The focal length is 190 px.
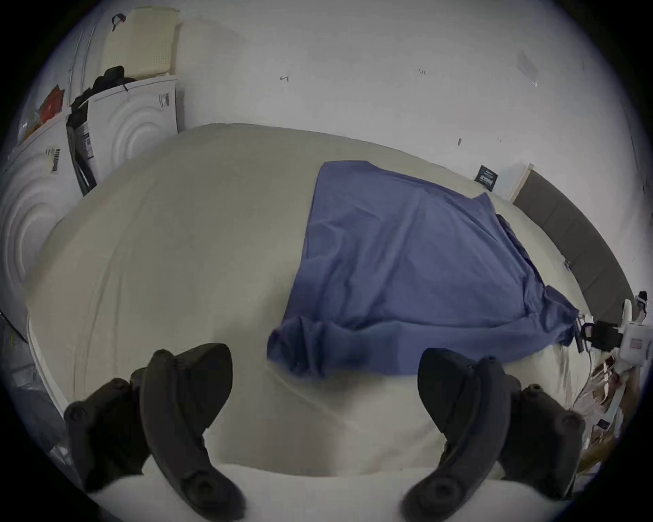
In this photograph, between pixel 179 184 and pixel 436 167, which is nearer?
pixel 179 184

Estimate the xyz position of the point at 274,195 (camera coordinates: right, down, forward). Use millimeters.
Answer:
(-86, -108, 297)

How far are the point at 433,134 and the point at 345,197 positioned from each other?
90.8 centimetres

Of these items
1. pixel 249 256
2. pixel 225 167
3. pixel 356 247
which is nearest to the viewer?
pixel 249 256

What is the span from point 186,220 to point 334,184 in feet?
0.867

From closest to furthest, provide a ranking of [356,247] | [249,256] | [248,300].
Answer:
[248,300] < [249,256] < [356,247]

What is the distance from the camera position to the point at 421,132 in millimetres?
788

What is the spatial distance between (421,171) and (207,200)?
0.704 m

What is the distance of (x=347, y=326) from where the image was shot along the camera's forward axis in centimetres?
18.3

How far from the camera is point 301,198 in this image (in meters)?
0.304

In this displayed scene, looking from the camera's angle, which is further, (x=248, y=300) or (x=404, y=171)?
(x=404, y=171)

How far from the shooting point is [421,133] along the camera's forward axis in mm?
792

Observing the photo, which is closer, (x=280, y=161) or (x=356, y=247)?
(x=356, y=247)

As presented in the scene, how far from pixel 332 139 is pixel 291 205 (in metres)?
0.626

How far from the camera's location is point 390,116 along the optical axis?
752 mm

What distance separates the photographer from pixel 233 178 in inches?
12.66

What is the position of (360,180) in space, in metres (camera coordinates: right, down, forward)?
(0.069, -0.168, 0.373)

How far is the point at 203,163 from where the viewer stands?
1.200 feet

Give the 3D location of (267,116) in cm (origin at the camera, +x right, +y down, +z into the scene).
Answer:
(-30.9, -75.8, 78.8)

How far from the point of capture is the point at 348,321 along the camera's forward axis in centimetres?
18.5

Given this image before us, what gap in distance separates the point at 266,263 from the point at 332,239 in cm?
9.2

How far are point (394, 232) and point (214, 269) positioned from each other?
249 millimetres

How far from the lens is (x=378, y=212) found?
1.025 feet
